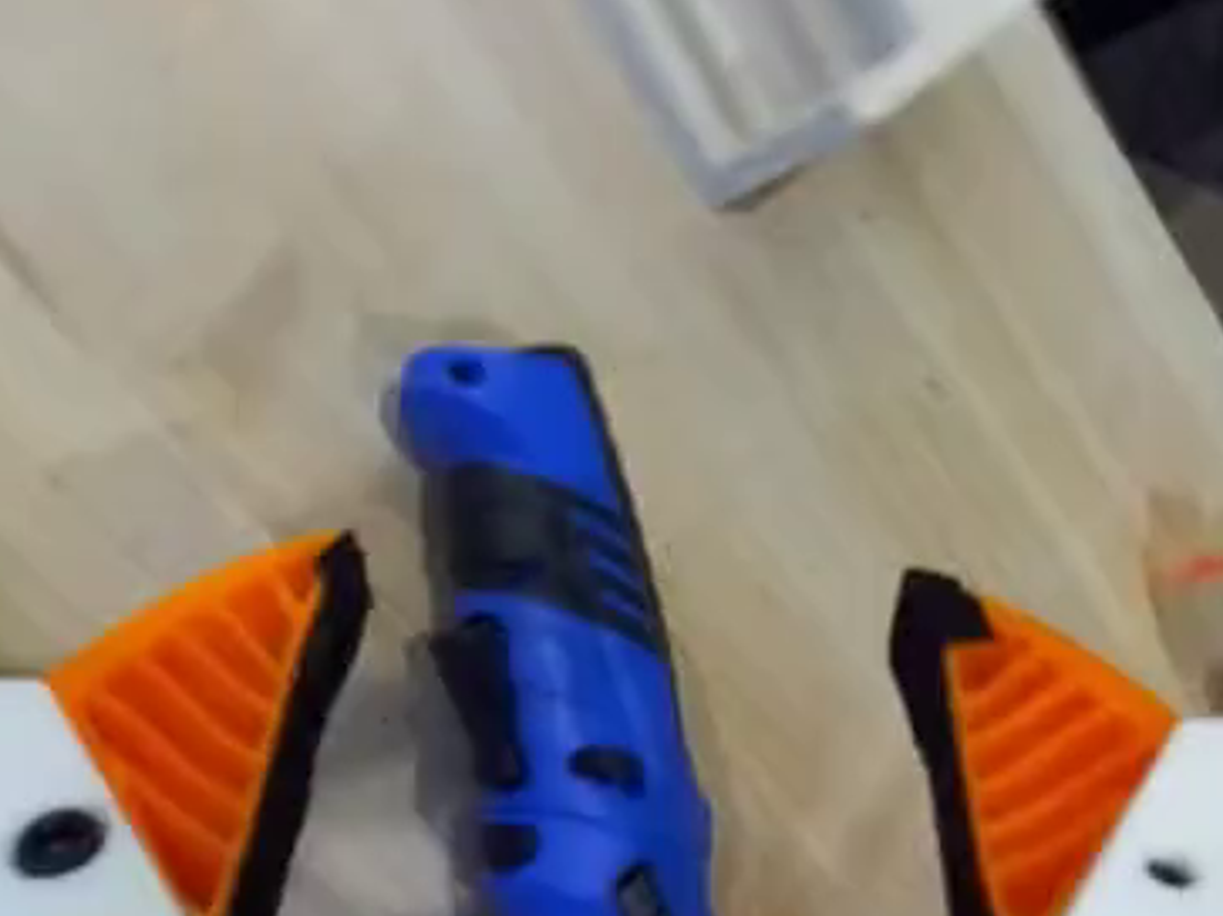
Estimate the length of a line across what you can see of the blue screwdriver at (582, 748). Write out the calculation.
Real span ~ 5.3 cm
Opposite edges: (448, 772), (681, 732)
Span in pixels = sqrt((681 - 448)**2 + (772 - 732)**2) = 236 px
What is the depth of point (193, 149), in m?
0.248
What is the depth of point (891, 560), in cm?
34.5
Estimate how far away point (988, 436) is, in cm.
37.2
